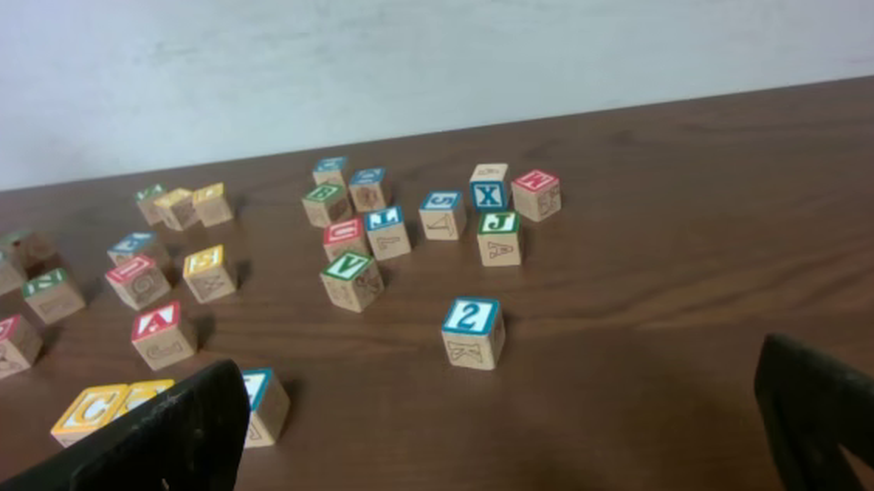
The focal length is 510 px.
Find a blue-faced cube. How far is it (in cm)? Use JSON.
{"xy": [440, 211], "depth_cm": 41.1}
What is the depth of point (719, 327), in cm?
30.5
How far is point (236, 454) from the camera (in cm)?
8.7
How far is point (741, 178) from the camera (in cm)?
43.7
